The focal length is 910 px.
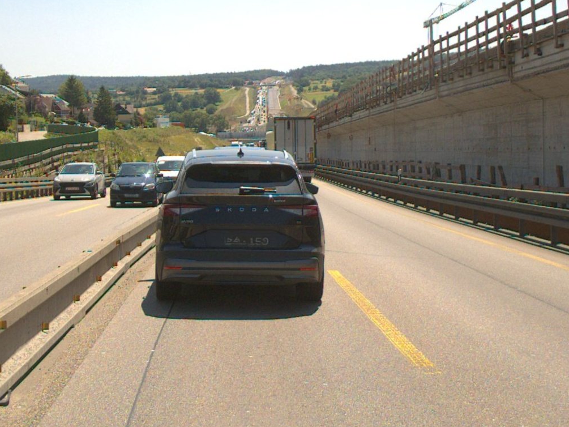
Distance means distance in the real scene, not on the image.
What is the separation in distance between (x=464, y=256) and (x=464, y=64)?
2018cm

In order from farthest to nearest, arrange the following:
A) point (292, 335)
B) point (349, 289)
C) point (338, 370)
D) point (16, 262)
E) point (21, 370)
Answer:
1. point (16, 262)
2. point (349, 289)
3. point (292, 335)
4. point (338, 370)
5. point (21, 370)

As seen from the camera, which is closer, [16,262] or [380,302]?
[380,302]

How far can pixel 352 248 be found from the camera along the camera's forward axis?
16.3 metres

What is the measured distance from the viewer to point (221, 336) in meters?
8.03

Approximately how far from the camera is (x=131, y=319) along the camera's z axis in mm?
8971

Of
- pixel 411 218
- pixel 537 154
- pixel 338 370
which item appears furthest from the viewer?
pixel 537 154

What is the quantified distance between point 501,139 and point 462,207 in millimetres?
5878

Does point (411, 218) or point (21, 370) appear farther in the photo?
point (411, 218)

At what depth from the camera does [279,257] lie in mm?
8914

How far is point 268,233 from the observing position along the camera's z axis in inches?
353

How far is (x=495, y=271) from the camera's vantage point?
12.9 metres

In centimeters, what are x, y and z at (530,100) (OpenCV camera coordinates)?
(792, -347, 2968)

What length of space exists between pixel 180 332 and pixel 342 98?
216ft

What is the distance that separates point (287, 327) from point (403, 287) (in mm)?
2992

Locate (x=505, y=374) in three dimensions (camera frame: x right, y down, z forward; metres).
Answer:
(1.60, 1.11, 6.77)

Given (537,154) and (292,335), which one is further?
(537,154)

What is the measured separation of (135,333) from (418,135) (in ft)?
134

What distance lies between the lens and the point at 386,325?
8.57 meters

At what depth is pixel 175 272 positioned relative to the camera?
8.87 m

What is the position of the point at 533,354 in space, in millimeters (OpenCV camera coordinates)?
(1979, 1070, 7475)

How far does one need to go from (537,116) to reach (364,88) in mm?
29921

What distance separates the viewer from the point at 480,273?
1266 centimetres
